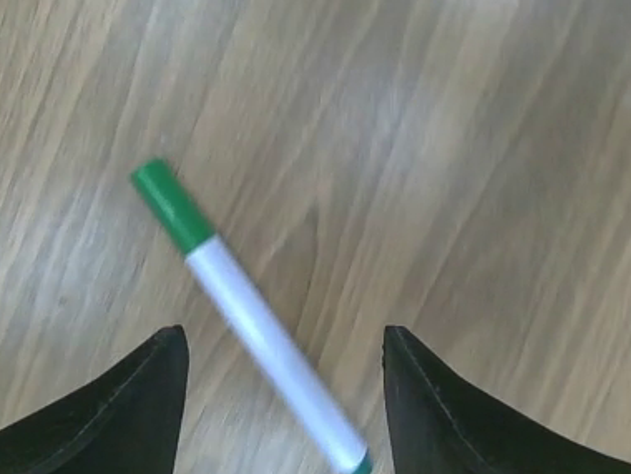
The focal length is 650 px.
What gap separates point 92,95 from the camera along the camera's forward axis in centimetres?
20.4

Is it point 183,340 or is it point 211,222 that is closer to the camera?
point 183,340

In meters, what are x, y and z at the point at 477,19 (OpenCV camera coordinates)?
(0.051, -0.068, 0.207)

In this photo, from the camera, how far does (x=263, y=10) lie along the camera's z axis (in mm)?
204

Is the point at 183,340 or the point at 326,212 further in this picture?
the point at 326,212

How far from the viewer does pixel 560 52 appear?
20.9cm

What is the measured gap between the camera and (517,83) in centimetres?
20.9

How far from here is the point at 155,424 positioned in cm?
11.8

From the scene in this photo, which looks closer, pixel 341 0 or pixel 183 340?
pixel 183 340

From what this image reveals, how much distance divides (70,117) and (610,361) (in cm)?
19.4

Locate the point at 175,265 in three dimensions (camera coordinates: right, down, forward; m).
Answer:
(-0.045, 0.009, 0.210)

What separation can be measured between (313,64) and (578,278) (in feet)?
0.366

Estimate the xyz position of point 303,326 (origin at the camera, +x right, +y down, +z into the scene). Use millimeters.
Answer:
(-4, 30, 214)

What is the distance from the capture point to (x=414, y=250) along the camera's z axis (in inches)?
8.39

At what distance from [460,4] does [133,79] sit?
0.345 ft

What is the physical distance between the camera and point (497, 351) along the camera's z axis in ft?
0.713

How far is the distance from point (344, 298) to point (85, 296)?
3.31 inches

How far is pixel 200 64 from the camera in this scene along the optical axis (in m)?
0.205

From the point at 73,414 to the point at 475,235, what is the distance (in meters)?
0.151

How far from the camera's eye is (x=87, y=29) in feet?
0.664

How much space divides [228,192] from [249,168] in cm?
1.0
